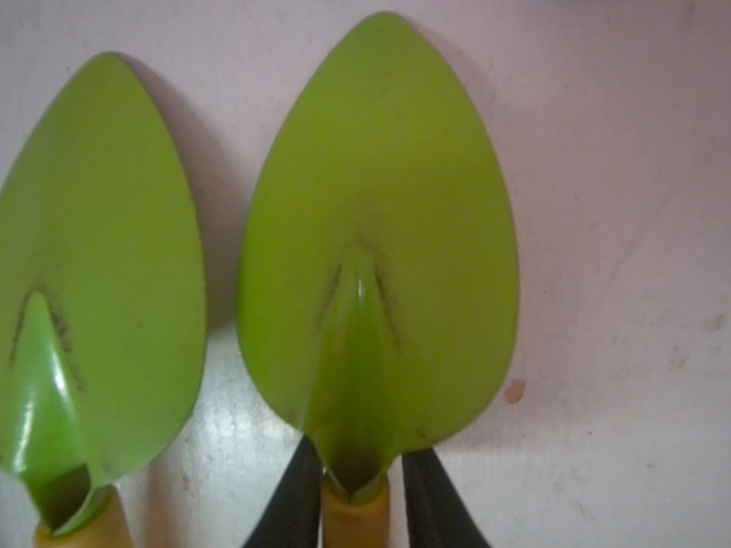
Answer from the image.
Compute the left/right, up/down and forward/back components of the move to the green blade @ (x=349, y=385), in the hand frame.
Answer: Left by 0.003 m, up by 0.032 m, back by 0.010 m.
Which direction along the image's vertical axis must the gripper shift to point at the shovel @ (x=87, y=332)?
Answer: Up.
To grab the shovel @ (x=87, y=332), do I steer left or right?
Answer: Left.
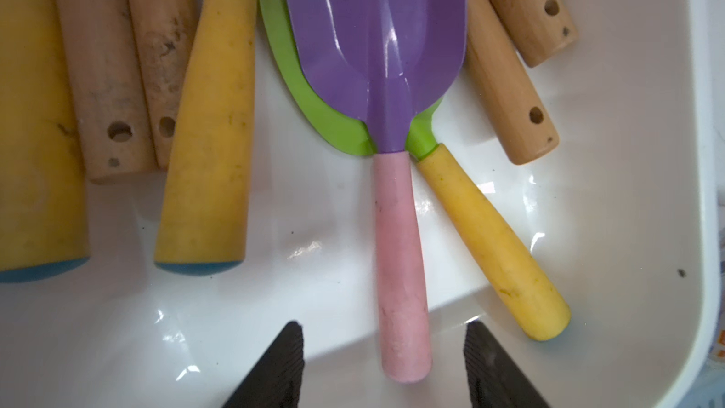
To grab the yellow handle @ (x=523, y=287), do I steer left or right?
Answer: Right.
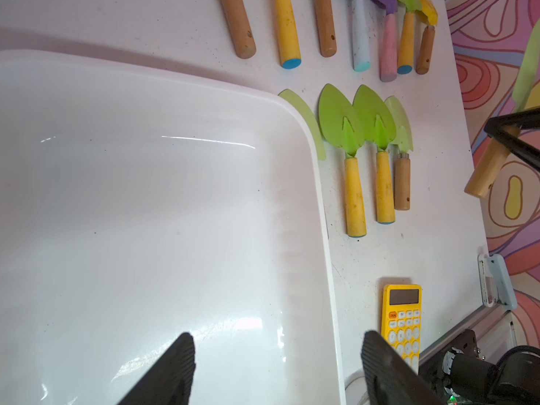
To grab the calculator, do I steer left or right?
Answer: Right.
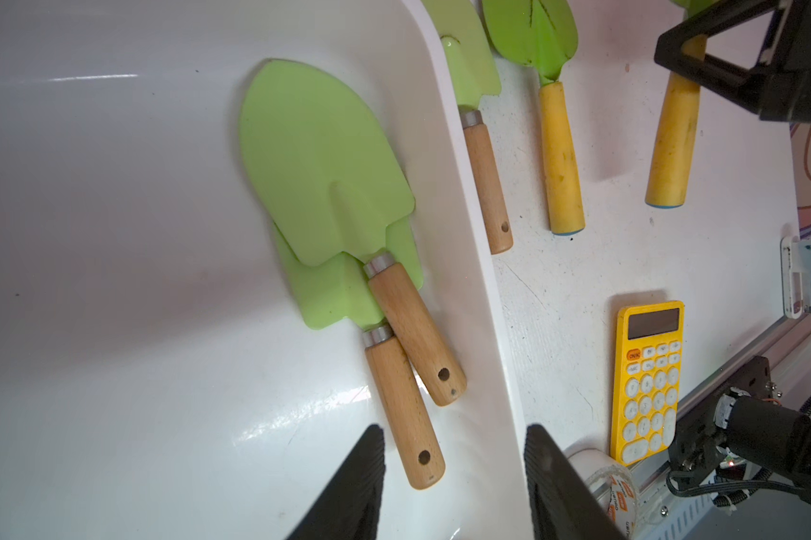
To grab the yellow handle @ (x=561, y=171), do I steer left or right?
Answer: Right.
